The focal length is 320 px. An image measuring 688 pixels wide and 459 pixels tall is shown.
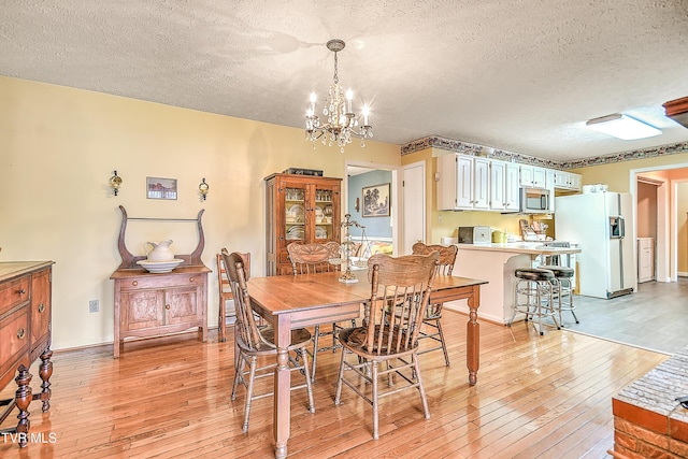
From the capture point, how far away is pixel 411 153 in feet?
16.7

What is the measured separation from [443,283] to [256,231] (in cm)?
245

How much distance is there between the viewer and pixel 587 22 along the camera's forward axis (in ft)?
6.86

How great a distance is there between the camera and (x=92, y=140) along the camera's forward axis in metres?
3.17

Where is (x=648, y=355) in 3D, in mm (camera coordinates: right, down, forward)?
(2708, 1118, 2887)

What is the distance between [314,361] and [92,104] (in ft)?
10.5

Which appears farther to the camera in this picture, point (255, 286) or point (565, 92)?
point (565, 92)

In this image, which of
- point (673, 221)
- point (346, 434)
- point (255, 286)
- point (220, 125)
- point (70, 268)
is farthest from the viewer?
point (673, 221)

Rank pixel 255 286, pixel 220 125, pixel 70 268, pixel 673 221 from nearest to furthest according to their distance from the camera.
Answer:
pixel 255 286
pixel 70 268
pixel 220 125
pixel 673 221

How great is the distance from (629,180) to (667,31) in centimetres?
446

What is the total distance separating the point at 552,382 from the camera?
2.43m

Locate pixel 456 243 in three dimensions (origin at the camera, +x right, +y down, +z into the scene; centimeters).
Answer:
(171, 21, 493)

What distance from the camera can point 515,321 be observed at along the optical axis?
3955mm

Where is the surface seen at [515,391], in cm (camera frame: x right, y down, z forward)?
(121, 115, 229)

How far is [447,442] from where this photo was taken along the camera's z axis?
175 centimetres

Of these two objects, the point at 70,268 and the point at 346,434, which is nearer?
the point at 346,434

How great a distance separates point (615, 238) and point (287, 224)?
17.2ft

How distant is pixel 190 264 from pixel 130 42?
7.01 feet

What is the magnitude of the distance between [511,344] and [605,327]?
1408 millimetres

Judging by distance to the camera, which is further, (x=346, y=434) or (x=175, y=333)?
(x=175, y=333)

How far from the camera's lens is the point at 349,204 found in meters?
8.16

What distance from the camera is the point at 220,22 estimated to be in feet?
6.86

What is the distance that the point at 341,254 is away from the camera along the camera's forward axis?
9.23 ft
